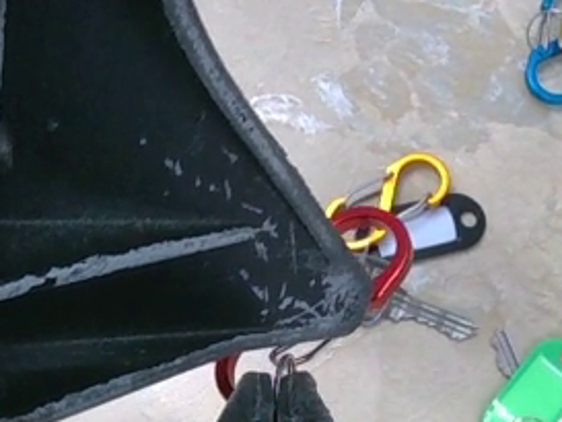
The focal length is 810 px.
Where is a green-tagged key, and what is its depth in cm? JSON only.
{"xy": [548, 383], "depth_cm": 28.4}
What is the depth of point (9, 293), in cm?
10.7
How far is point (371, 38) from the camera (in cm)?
31.7
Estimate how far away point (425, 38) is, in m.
0.317
